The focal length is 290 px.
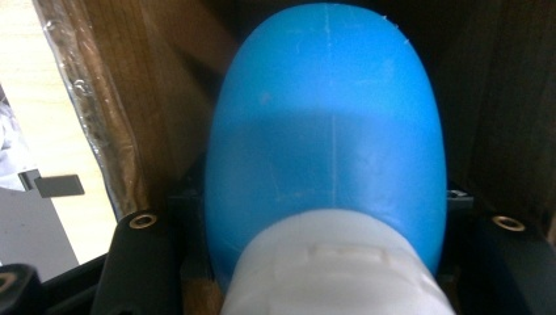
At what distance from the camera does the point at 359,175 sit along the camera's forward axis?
0.066 metres

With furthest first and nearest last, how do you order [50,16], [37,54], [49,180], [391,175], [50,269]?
1. [50,269]
2. [49,180]
3. [37,54]
4. [391,175]
5. [50,16]

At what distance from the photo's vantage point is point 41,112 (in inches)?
9.78

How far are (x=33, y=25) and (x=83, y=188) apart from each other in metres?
0.144

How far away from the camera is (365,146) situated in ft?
0.216

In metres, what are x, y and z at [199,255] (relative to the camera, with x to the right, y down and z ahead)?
(-0.022, 0.028, 0.081)

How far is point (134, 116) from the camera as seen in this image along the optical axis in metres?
0.066

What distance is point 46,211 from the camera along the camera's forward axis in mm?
1077

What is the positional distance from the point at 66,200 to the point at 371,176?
1.051ft

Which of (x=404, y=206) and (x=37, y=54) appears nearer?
(x=404, y=206)

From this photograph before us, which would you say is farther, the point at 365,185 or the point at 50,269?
the point at 50,269

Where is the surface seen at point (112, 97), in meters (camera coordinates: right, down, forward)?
(-0.034, -0.012, 0.058)

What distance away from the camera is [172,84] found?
0.275ft

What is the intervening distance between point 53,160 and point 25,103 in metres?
0.055

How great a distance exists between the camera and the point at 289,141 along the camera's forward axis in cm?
6.7

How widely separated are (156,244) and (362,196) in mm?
49

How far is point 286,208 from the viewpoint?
6.7 centimetres
